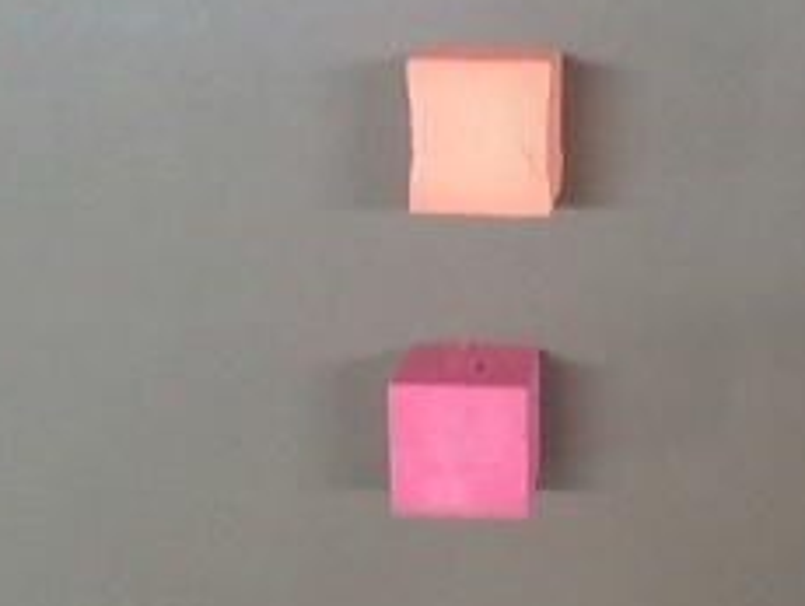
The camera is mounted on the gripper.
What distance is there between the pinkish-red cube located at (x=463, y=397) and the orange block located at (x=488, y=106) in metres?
0.124

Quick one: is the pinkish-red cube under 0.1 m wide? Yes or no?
yes

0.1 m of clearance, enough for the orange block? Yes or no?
yes

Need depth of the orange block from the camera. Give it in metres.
0.550

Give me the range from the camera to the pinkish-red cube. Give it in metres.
0.578

